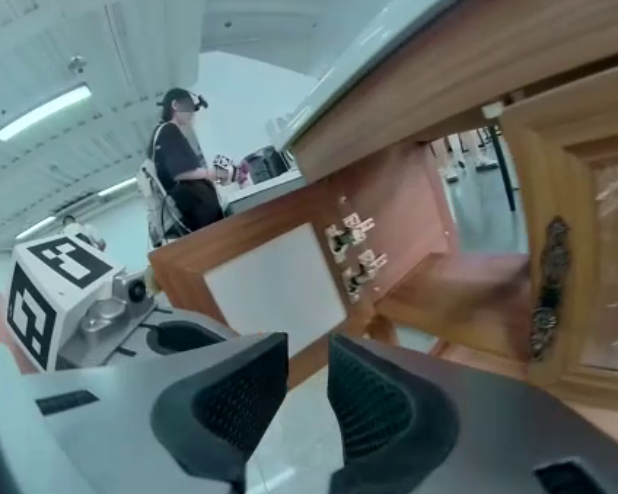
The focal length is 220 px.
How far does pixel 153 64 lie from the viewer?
178.2cm

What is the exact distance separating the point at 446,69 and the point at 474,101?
0.106ft

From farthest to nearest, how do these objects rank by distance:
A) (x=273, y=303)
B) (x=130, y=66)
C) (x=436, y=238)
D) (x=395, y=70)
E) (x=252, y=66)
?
(x=252, y=66)
(x=130, y=66)
(x=436, y=238)
(x=273, y=303)
(x=395, y=70)

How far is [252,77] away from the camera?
3.318m

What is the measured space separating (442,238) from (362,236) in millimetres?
295

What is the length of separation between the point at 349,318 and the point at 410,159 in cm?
38.8

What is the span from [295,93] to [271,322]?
4650 millimetres

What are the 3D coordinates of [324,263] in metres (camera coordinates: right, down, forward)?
(0.025, 0.026, 0.354)

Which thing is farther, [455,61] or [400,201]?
[400,201]

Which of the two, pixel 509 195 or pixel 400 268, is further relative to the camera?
pixel 509 195

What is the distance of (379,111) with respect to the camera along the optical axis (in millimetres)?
186

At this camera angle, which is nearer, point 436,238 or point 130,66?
point 436,238

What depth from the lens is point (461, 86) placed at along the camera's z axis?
0.117 meters

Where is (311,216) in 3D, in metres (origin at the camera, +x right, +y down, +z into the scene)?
(0.003, -0.048, 0.340)

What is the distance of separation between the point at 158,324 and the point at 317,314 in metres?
0.245

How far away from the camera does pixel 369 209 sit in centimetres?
41.4

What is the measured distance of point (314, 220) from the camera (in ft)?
1.123

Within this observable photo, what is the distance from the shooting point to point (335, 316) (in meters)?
0.371

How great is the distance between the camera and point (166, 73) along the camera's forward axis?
2.050 metres

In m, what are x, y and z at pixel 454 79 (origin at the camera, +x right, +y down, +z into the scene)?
(0.109, -0.122, 0.118)

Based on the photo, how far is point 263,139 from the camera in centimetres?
339.5

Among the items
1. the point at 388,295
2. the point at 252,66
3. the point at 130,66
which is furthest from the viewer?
the point at 252,66

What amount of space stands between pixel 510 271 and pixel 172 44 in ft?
10.441
